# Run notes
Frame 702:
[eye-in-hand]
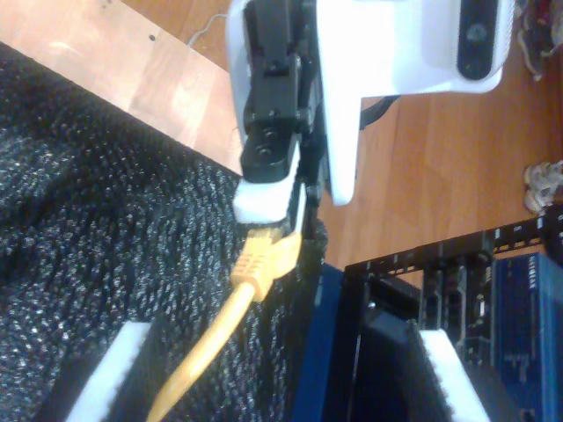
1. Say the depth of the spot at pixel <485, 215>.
104.5 inches or so.
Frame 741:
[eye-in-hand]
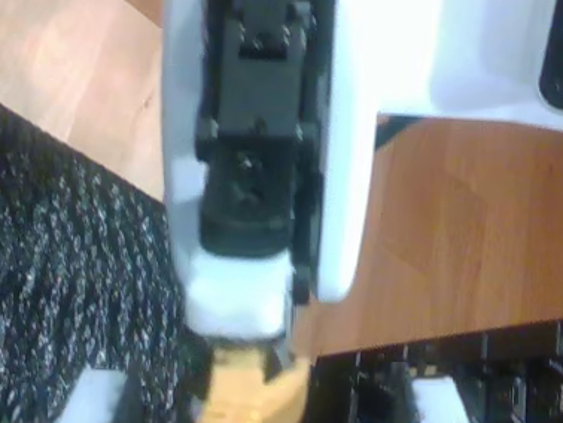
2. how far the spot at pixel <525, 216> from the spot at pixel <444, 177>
My estimate is 15.5 inches.
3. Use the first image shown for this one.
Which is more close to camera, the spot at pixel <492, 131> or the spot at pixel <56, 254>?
The spot at pixel <56, 254>, by the look of it.
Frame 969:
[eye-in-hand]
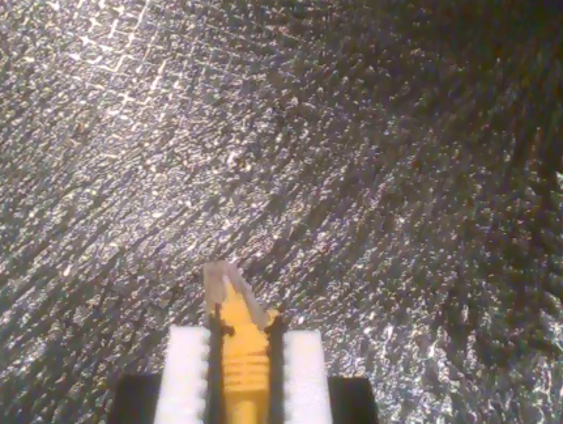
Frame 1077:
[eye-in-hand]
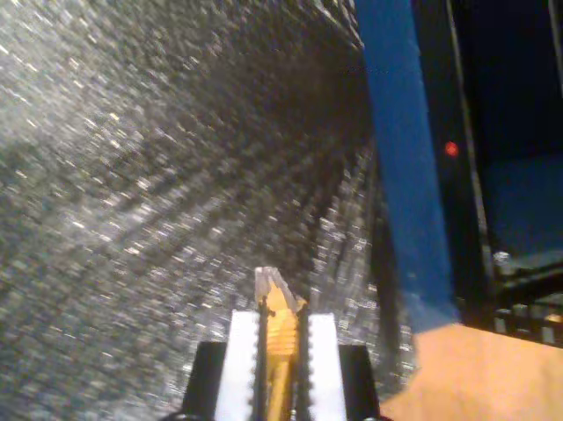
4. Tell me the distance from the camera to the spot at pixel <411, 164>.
It's about 16.2 inches away.
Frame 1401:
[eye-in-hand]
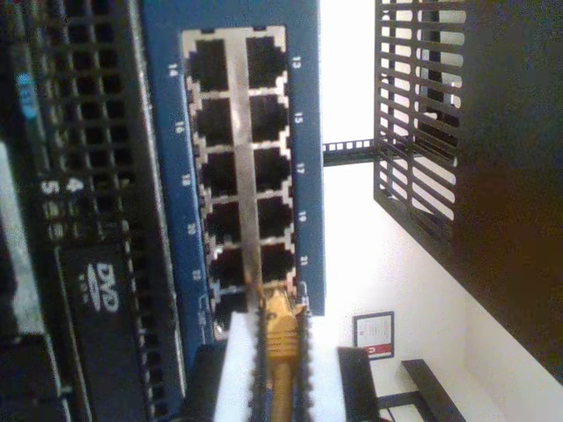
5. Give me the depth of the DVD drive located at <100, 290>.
Close to 5.3 inches.
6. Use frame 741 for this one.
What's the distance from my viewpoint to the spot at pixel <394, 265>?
87.0 inches.
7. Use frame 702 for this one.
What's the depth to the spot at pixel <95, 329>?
Roughly 17.6 inches.
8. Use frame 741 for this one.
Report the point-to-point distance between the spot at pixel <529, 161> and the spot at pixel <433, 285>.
Best guess: 27.4 inches.
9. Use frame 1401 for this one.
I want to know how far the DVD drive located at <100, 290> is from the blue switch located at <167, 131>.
1.7 inches
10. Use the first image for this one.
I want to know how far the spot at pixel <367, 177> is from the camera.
Its depth is about 84.5 inches.
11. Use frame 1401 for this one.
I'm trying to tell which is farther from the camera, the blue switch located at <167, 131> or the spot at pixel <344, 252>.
My answer is the spot at pixel <344, 252>.
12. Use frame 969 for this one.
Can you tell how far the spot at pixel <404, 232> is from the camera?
That's 13.8 inches.
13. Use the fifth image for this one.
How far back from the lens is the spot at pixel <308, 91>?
5.5 inches or so.
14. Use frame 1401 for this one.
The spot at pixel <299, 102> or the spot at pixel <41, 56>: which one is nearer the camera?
Pretty sure it's the spot at pixel <41, 56>.
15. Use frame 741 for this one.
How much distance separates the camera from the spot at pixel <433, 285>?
Somewhere near 90.9 inches.
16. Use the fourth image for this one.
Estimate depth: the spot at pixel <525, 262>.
The spot at pixel <525, 262> sits about 16.7 inches away.
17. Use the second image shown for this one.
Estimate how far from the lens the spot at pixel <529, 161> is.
Roughly 109.8 inches.
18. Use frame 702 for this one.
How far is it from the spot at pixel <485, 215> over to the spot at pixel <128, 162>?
It comes to 95.8 inches.
